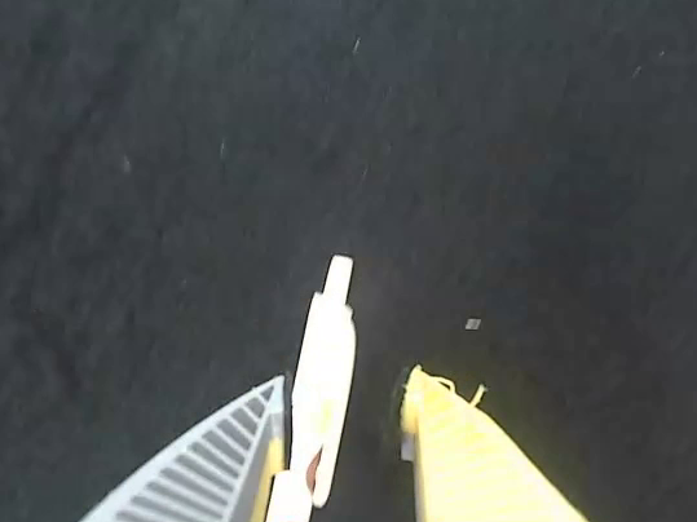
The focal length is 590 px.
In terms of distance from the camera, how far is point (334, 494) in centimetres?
16.5

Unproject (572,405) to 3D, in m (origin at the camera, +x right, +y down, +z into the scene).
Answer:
(0.067, 0.043, 0.180)

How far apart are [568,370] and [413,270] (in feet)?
0.190

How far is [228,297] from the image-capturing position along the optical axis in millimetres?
153

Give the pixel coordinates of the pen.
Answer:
(323, 385)

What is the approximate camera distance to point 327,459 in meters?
0.135

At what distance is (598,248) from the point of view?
0.177 m

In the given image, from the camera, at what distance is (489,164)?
0.547ft

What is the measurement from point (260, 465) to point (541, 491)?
4.7 cm

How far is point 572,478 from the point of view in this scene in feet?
0.596

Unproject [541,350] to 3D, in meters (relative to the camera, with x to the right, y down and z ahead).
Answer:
(0.057, 0.027, 0.176)

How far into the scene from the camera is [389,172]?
16.0 centimetres

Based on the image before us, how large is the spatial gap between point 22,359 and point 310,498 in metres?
0.078

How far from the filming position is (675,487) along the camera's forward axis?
0.625 ft

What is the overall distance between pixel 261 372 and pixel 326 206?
4.8 cm
